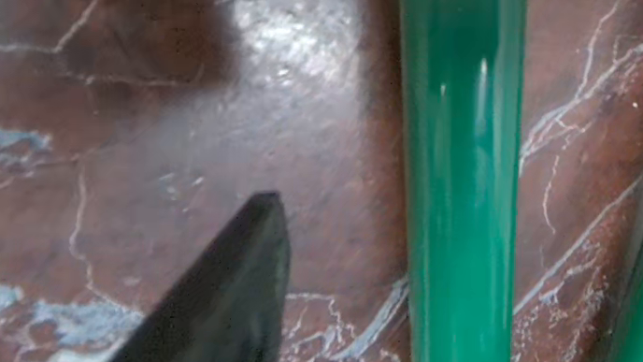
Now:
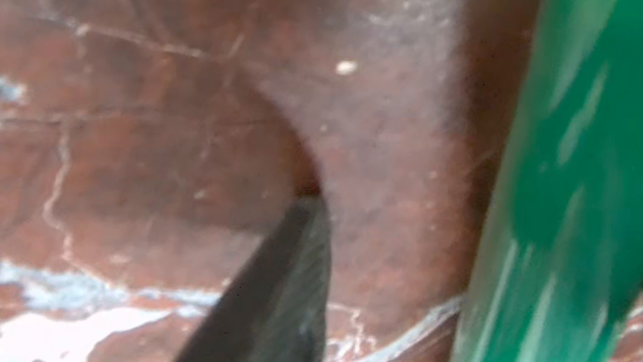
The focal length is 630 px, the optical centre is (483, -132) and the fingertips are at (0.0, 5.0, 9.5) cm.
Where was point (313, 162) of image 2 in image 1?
[271, 159]
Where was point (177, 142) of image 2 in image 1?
[166, 162]
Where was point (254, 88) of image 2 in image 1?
[219, 103]
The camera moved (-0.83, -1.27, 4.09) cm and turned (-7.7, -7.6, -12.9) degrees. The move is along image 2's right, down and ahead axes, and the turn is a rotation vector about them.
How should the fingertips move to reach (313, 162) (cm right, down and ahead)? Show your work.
Same point in image 1: (271, 159)
Lens distortion: small
With the camera's turn undone = (271, 159) rotated by (7.7, 7.6, 12.9) degrees = (322, 13)
Shift in y = 13 - 162 = -149 px
Pixels from centre = 13 - (-132) = 145 px
Depth = (focal length × move down - pixels from centre × move ahead) / shift = (630 × (-1.27) - 145 × 4.09) / (-149) = (-800.1 - 593.05) / (-149) = -1393.15 / (-149) = 9.4 cm
Right of the camera ≈ -2.5 cm
Down from the camera ≈ 4.1 cm
From the fingertips = (right, down, depth) - fingertips = (-2.5, 4.1, 9.4) - (0.0, 5.0, 9.5) = (-2.5, -0.9, -0.1) cm
Between the fingers? maybe
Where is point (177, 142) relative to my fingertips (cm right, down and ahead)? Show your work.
Same point in image 1: (166, 162)
Lens distortion: small
With the camera's turn undone = (166, 162) rotated by (7.7, 7.6, 12.9) degrees = (233, -9)
Shift in y = -9 - 142 = -151 px
Pixels from centre = -9 - (-132) = 123 px
Depth = (focal length × move down - pixels from centre × move ahead) / shift = (630 × (-1.27) - 123 × 4.09) / (-151) = (-800.1 - 503.07) / (-151) = -1303.17 / (-151) = 8.6 cm
Right of the camera ≈ -4.2 cm
Down from the camera ≈ 3.5 cm
From the fingertips = (right, down, depth) - fingertips = (-4.2, 3.5, 8.6) - (0.0, 5.0, 9.5) = (-4.2, -1.5, -0.9) cm
Between the fingers? maybe
